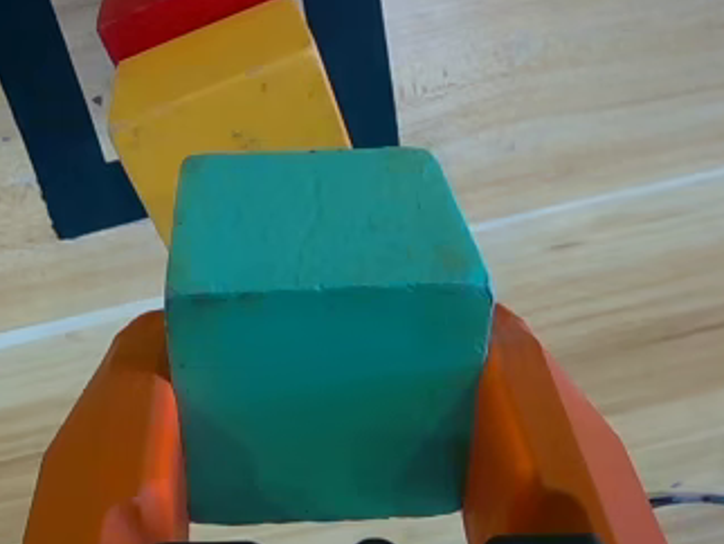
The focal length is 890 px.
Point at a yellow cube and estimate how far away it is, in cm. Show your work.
Position in the image: (241, 84)
Endpoints: (122, 163), (320, 65)
Size in the image = √((320 - 122)² + (163 - 65)²) = 221 px
Actual size ≈ 4.0 cm
Distance = focal length · actual size / size in the image = 890 · 4.0 / 221 = 16.1 cm
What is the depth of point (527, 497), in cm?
9.8
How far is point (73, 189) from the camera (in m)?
0.25
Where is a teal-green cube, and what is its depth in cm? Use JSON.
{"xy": [331, 297], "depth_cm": 10.6}
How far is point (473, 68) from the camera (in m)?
0.24
